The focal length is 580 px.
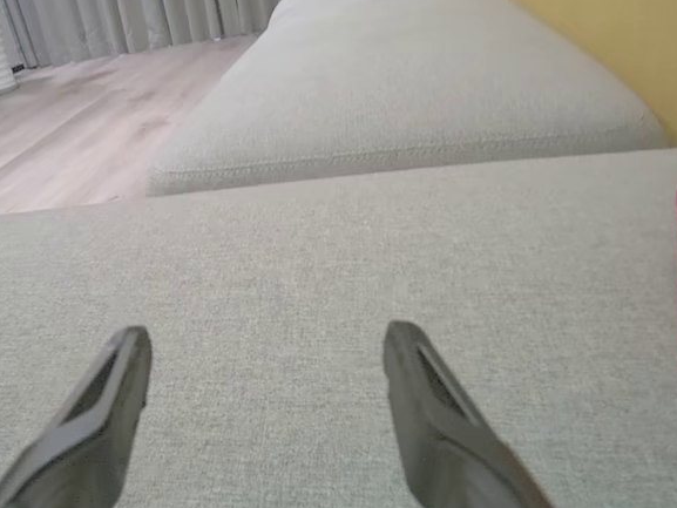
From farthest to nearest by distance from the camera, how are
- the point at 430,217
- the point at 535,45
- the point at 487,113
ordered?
the point at 535,45 → the point at 487,113 → the point at 430,217

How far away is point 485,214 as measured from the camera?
1.116 feet

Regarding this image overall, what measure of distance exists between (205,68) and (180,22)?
3.083ft

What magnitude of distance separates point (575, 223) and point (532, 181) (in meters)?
0.069

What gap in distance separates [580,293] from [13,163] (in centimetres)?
204.1

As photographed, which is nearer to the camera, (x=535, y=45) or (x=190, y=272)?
(x=190, y=272)

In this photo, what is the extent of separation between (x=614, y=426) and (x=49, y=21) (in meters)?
4.138

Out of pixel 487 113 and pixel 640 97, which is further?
pixel 640 97

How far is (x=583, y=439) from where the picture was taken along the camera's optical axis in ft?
0.644

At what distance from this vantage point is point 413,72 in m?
0.698

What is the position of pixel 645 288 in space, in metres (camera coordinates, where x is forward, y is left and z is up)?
(0.264, -0.130, -0.015)

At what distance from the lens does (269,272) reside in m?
0.297

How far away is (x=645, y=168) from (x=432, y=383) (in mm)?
358

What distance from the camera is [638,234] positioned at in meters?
0.306

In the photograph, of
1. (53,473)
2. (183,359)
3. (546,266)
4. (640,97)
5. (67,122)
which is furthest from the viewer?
(67,122)

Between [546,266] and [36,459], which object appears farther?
[546,266]

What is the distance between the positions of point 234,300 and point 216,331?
2.4cm

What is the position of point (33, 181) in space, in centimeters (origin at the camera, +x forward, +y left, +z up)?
(169.1, 93.7, 22.7)

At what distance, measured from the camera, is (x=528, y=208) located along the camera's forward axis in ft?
1.131

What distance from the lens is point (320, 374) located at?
8.99 inches

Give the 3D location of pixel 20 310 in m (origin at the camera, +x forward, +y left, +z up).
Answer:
(0.290, 0.171, -0.030)

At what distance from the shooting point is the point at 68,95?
2.727 m

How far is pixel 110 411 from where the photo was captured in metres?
0.080
